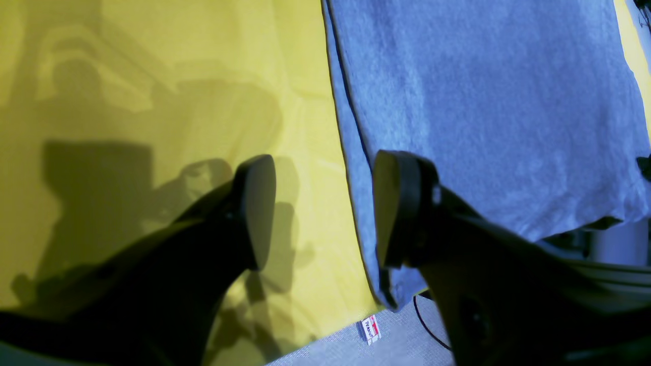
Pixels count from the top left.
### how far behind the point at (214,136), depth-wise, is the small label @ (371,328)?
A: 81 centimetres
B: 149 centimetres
A

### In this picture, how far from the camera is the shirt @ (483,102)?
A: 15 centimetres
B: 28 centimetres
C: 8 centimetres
B

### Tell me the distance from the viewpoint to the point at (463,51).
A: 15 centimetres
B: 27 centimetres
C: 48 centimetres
B

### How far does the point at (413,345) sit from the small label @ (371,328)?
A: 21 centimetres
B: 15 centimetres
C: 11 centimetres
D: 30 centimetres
A

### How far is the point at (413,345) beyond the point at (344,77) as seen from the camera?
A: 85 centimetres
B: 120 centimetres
A

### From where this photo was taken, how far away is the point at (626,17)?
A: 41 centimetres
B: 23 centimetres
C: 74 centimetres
A

